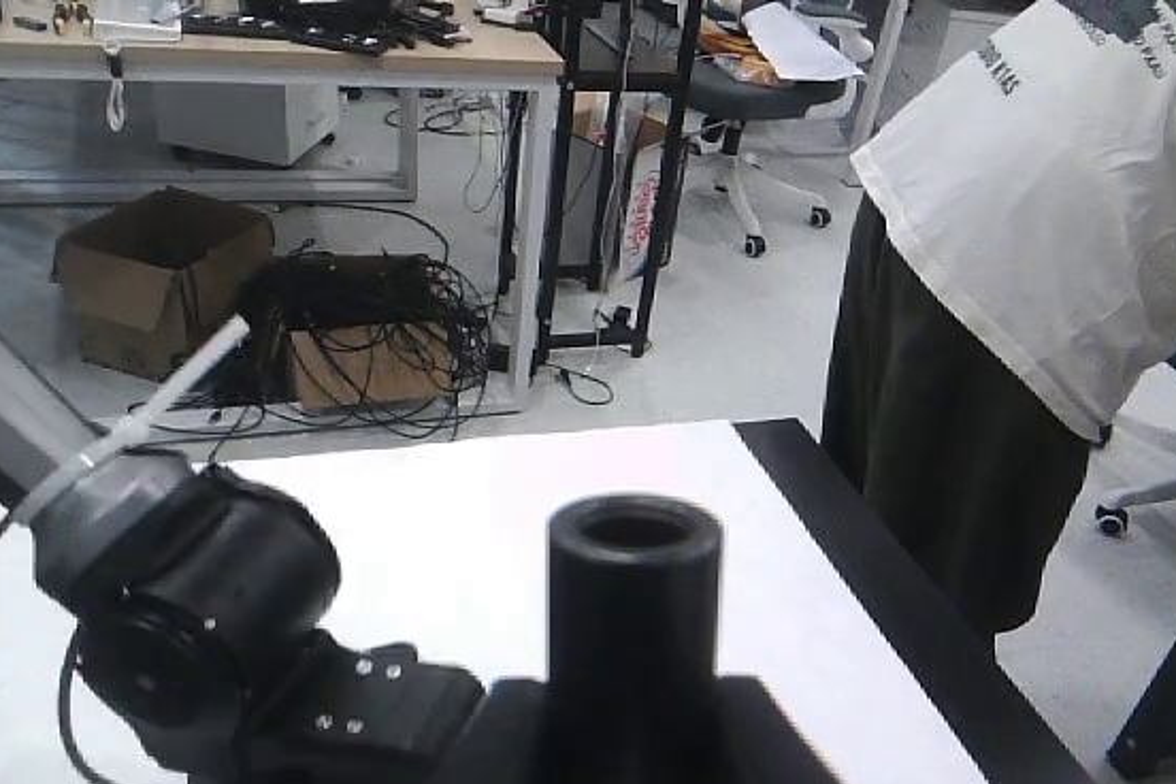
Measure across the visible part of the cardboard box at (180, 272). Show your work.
Physical span ≈ 41.6 cm
Opposite edges: (81, 322), (271, 227)
Span in pixels = √((271 - 81)² + (322 - 227)²) = 212 px
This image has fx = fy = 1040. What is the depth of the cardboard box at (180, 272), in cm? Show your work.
Depth = focal length · physical span / span in pixels = 1040 · 41.6 / 212 = 204.1 cm
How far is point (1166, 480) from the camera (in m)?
2.148
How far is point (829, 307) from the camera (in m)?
2.767
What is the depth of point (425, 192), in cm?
307.2
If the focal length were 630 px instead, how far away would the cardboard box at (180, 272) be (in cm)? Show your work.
Depth = focal length · physical span / span in pixels = 630 · 41.6 / 212 = 123.6 cm
